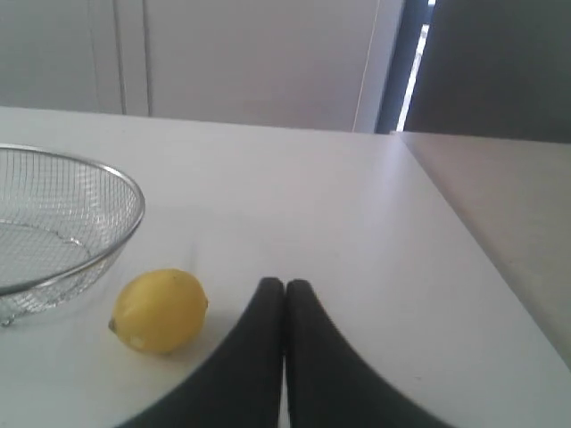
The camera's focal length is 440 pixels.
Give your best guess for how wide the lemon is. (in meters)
0.061 m
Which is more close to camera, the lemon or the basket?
the lemon
